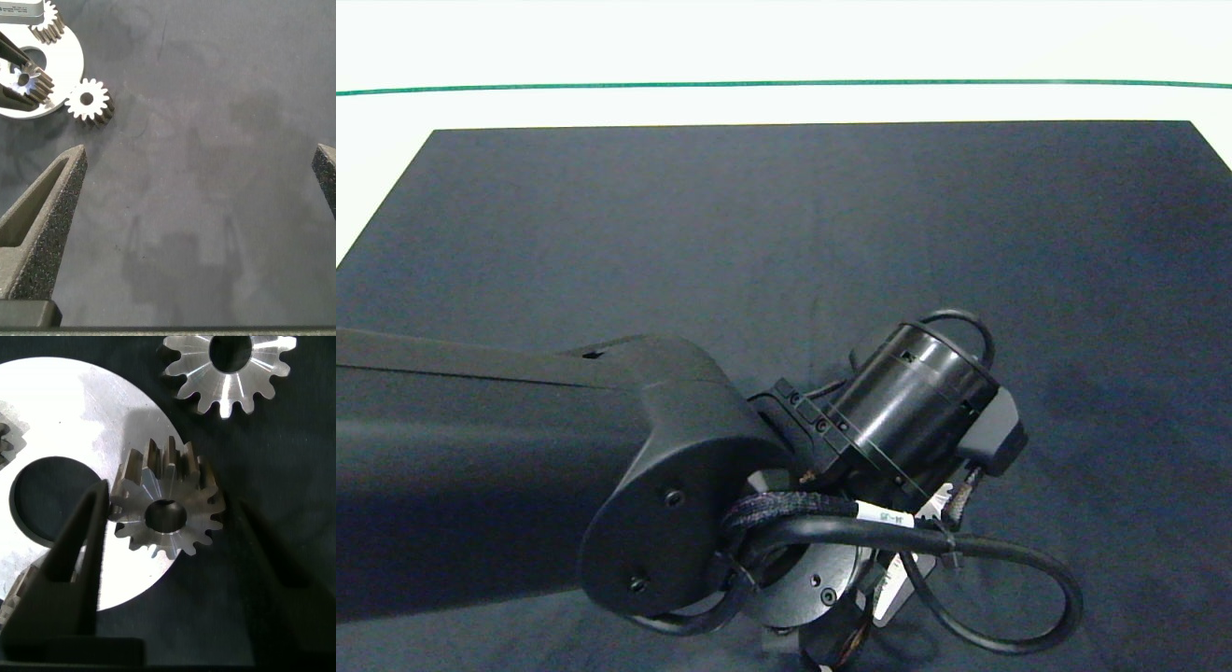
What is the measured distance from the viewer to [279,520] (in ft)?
0.584

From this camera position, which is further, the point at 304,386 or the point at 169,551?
the point at 304,386

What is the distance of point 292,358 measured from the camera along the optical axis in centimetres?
14.7

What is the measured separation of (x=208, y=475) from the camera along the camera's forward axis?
4.42 inches

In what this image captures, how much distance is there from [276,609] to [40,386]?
12.5 centimetres

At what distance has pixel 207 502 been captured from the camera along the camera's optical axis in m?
0.110

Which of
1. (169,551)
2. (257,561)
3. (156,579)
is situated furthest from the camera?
(156,579)

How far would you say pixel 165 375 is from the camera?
0.382 feet

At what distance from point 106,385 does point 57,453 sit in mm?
39

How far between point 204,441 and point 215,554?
0.067m

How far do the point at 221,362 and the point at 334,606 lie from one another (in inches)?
3.91

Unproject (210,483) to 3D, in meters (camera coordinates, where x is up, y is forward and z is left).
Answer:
(0.007, 0.108, -0.015)

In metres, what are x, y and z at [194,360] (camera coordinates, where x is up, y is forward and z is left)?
(0.053, 0.114, -0.010)

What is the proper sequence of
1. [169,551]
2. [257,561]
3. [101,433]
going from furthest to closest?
1. [101,433]
2. [169,551]
3. [257,561]

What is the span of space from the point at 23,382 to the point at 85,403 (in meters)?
0.028

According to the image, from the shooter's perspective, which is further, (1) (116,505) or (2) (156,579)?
(2) (156,579)

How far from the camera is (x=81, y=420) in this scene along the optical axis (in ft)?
0.448

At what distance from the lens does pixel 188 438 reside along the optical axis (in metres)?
0.153

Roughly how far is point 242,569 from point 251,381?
71mm

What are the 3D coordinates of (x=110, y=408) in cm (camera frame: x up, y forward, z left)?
(4.4, 13.7, 2.6)

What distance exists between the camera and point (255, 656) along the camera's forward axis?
9.2cm

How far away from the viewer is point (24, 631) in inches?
2.49

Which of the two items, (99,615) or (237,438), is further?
(99,615)
